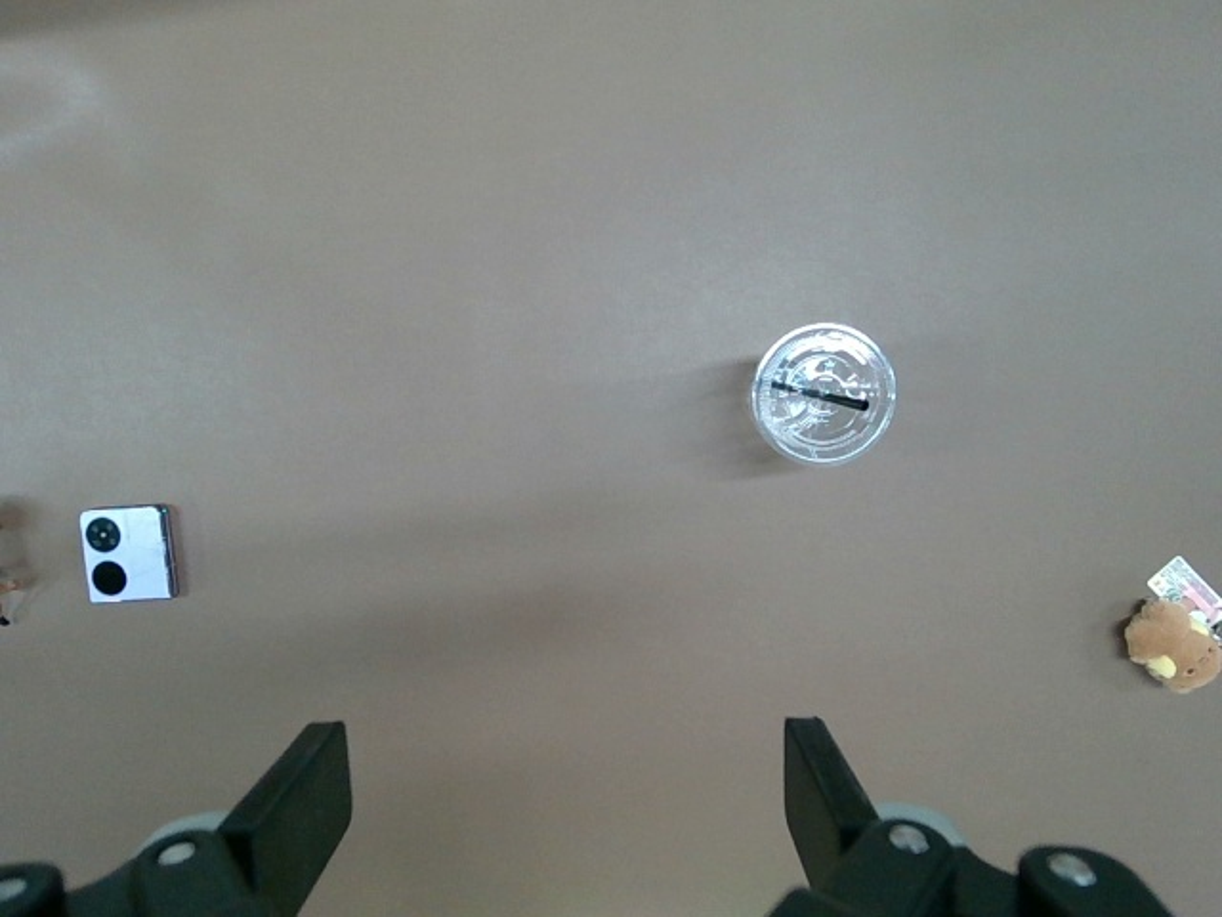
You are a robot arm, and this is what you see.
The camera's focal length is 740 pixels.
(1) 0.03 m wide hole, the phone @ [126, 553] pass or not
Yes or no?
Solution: no
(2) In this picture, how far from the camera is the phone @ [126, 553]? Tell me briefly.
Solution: Looking through the camera, the phone @ [126, 553] is about 65.8 cm away.
